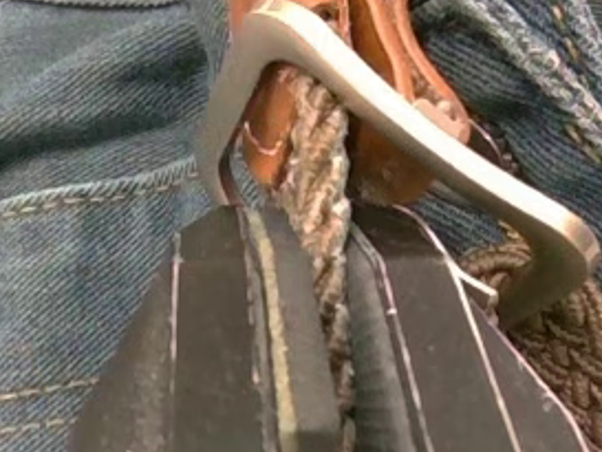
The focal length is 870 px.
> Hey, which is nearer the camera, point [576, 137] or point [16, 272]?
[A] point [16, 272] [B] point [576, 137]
[B]
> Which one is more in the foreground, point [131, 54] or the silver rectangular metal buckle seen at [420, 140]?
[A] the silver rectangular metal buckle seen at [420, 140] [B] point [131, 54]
[A]
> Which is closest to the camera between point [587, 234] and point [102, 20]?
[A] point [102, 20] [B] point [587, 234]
[B]
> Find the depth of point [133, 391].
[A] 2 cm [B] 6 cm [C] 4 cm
[B]
